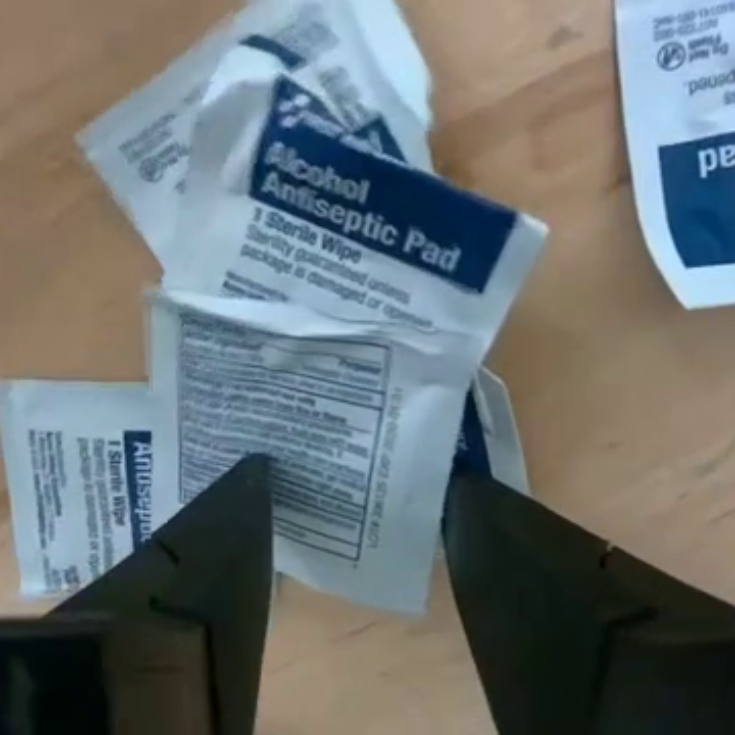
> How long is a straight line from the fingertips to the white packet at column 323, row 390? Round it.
roughly 0.02m
